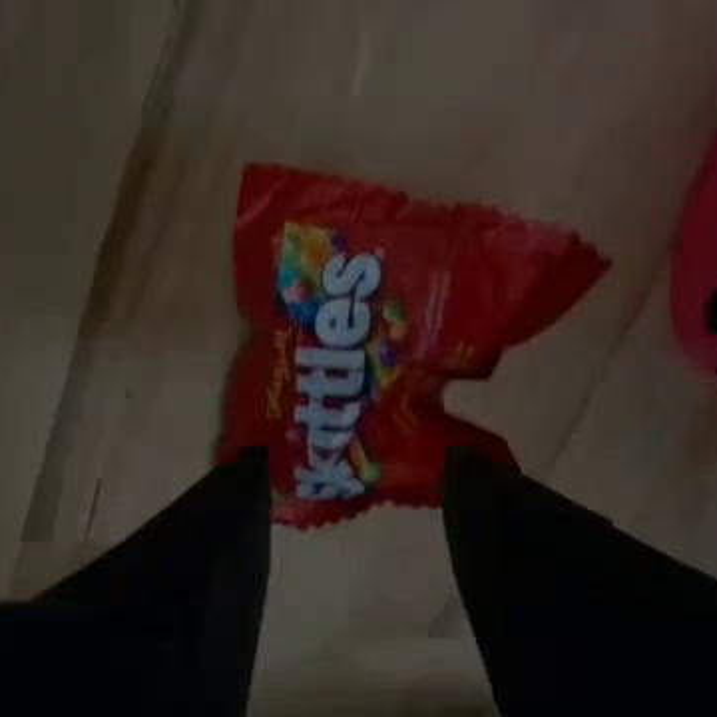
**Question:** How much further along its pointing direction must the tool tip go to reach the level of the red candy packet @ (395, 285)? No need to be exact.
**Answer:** 1 inch

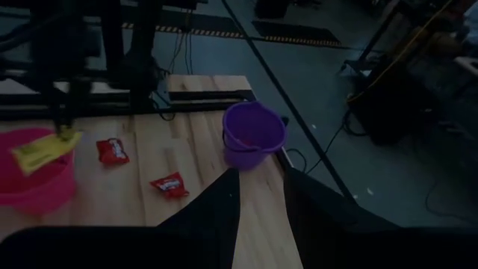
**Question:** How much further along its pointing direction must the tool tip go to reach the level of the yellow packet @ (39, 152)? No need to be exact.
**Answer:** 7 inches

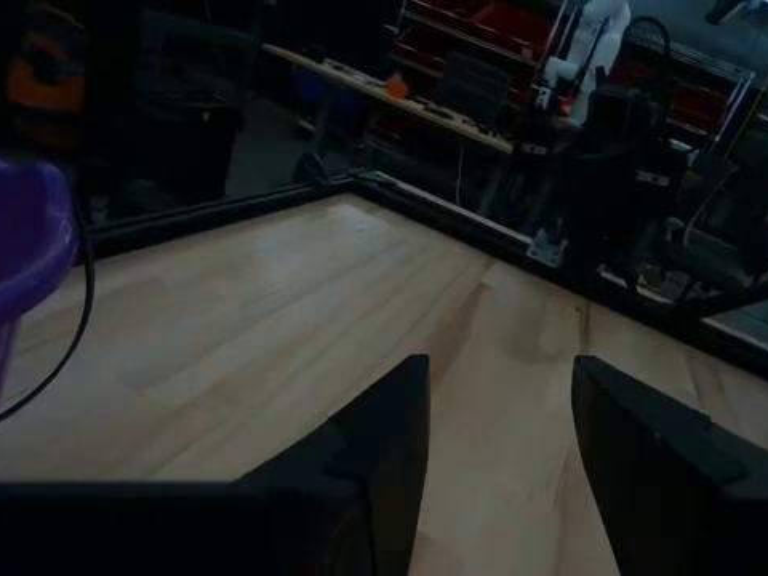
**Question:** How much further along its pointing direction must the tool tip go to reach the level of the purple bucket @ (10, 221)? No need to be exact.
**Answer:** 3 inches

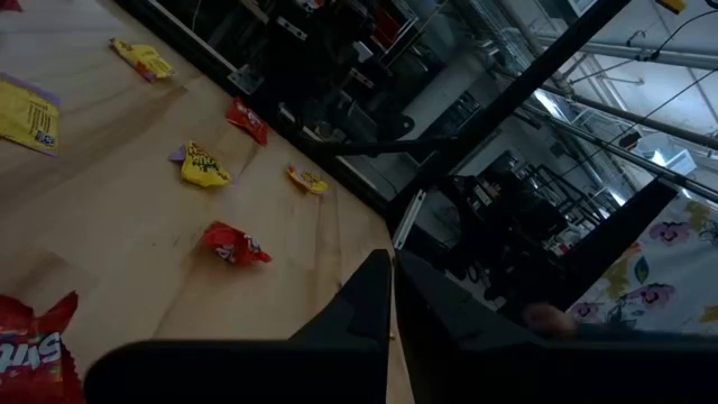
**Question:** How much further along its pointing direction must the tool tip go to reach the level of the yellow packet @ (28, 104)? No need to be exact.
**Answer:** 8 inches

